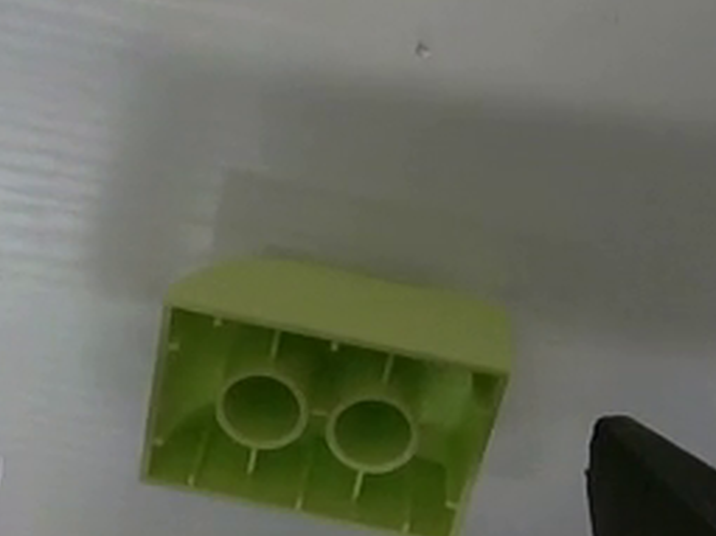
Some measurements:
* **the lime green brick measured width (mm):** 47
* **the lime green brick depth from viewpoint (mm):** 155
